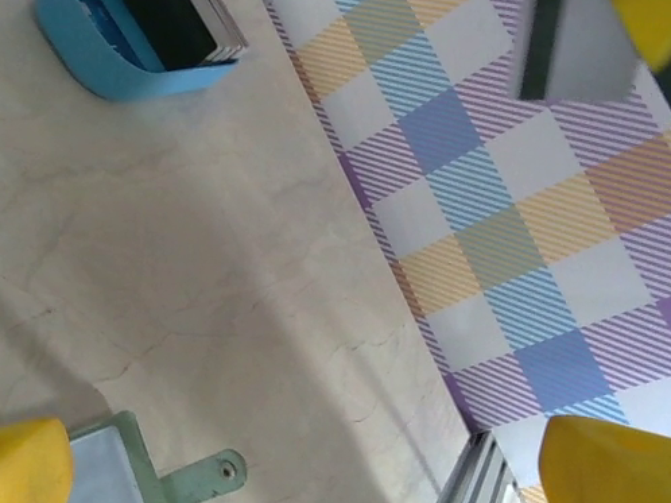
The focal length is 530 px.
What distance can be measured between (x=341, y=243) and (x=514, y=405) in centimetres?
34.5

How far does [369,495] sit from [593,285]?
408 mm

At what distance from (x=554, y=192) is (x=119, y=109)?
53.3 cm

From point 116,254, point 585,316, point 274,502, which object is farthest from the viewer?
point 585,316

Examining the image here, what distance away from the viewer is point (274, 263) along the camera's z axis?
18.83 inches

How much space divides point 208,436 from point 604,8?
0.31m

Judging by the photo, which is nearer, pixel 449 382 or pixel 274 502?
pixel 274 502

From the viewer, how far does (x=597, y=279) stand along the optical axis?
0.68 m

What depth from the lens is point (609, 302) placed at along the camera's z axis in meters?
0.68

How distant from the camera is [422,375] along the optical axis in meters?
0.64

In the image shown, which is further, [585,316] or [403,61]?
[403,61]

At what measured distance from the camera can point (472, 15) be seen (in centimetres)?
70.4

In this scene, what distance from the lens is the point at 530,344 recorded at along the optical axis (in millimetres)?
721

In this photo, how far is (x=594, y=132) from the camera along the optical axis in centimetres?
66.1

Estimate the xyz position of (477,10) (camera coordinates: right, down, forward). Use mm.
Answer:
(185, -316, 700)

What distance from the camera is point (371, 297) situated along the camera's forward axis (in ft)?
2.03

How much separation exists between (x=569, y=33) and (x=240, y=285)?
0.29 meters

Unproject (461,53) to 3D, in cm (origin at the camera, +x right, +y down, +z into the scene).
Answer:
(16.8, -26.5, 71.5)

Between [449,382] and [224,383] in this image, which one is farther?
[449,382]

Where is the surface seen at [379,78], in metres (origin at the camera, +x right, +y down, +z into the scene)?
(0.062, -0.249, 0.767)

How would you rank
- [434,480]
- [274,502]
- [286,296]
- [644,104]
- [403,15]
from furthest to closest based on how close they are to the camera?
[403,15] → [644,104] → [434,480] → [286,296] → [274,502]

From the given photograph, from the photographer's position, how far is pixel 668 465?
74mm

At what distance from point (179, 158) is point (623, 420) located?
2.040 ft
